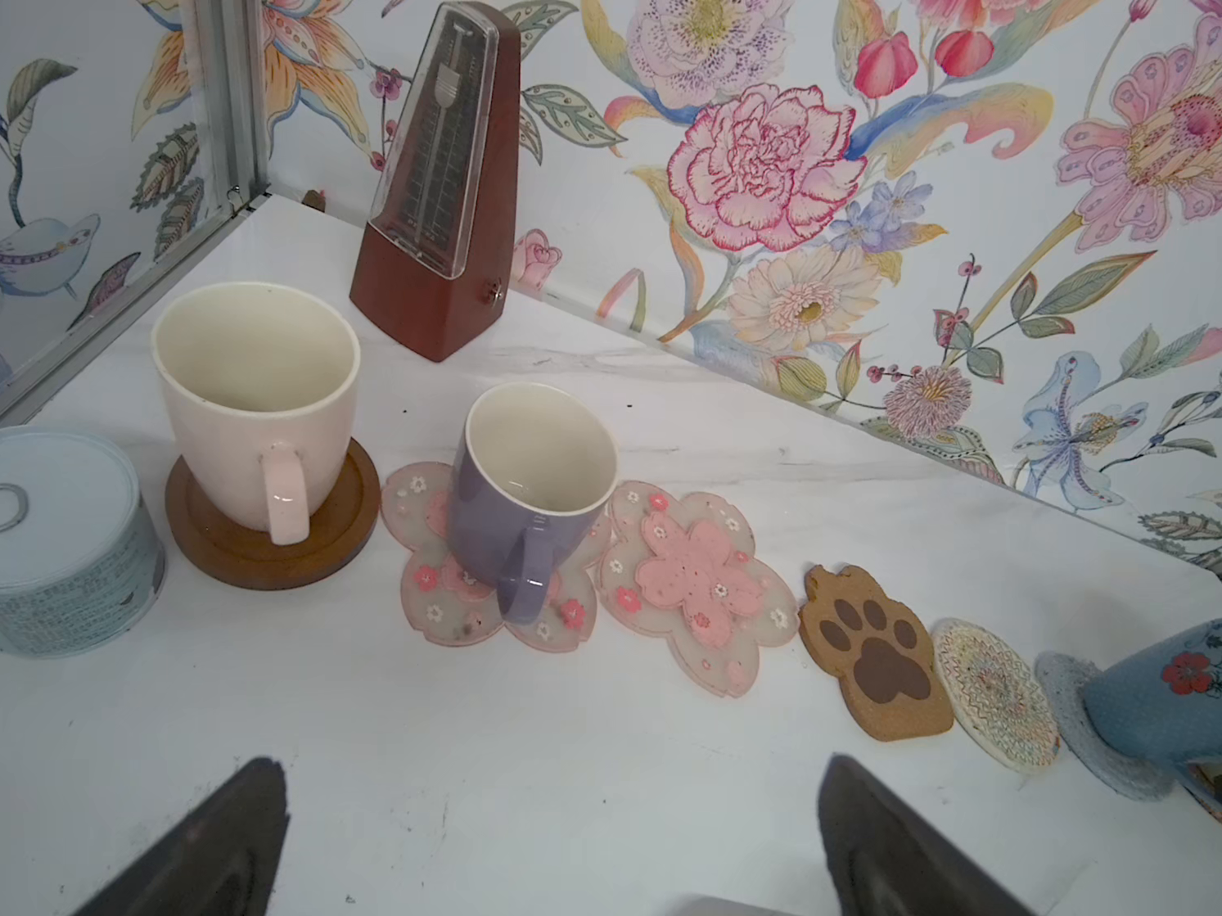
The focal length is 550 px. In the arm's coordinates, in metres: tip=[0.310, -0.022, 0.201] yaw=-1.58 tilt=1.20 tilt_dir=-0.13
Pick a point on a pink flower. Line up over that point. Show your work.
Pink flower: pixel (420, 578)
Going straight down, the gripper lands at: (408, 912)
Gap right in the image ≈ -0.017 m, after correcting for the viewing angle (in raw pixels, the point is right of the landing spot)
Gap up in the image ≈ 0.146 m
Image right, in the arm's axes = (cos(yaw), sin(yaw)) = (cos(-1.58), sin(-1.58)) = (-0.009, -1.000)
Image up, in the arm's axes = (-sin(yaw), cos(yaw)) = (1.000, -0.009)
Move = gap right × image right + gap up × image up = -0.017 × (-0.009, -1.000) + 0.146 × (1.000, -0.009) = (0.146, 0.016) m
Target = tip + move = (0.310, -0.022) + (0.146, 0.016) = (0.456, -0.006) m
Length of the move = √(0.146² + 0.016²) = 0.147 m
Lined up to begin with (within 0.02 m)? 0.147 ≥ 0.02, so no
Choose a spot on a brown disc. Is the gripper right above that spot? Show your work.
Brown disc: pixel (217, 552)
Going straight down, the gripper lands at: (408, 912)
Gap right in the image ≈ -0.120 m
Gap up in the image ≈ 0.136 m
Image right, in the arm's axes = (cos(yaw), sin(yaw)) = (cos(-1.58), sin(-1.58)) = (-0.009, -1.000)
Image up, in the arm's axes = (-sin(yaw), cos(yaw)) = (1.000, -0.009)
Move = gap right × image right + gap up × image up = -0.120 × (-0.009, -1.000) + 0.136 × (1.000, -0.009) = (0.137, 0.119) m
Target = tip + move = (0.310, -0.022) + (0.137, 0.119) = (0.447, 0.097) m
Length of the move = √(0.137² + 0.119²) = 0.181 m
Lined up (within 0.02 m)? 0.181 ≥ 0.02, so no
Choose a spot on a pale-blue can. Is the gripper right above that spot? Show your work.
Pale-blue can: pixel (21, 543)
Going straight down, the gripper lands at: (408, 912)
Gap right in the image ≈ -0.171 m
Gap up in the image ≈ 0.099 m
Image right, in the arm's axes = (cos(yaw), sin(yaw)) = (cos(-1.58), sin(-1.58)) = (-0.009, -1.000)
Image up, in the arm's axes = (-sin(yaw), cos(yaw)) = (1.000, -0.009)
Move = gap right × image right + gap up × image up = -0.171 × (-0.009, -1.000) + 0.099 × (1.000, -0.009) = (0.101, 0.170) m
Target = tip + move = (0.310, -0.022) + (0.101, 0.170) = (0.411, 0.148) m
Length of the move = √(0.101² + 0.170²) = 0.198 m
Lined up (within 0.02 m)? 0.198 ≥ 0.02, so no
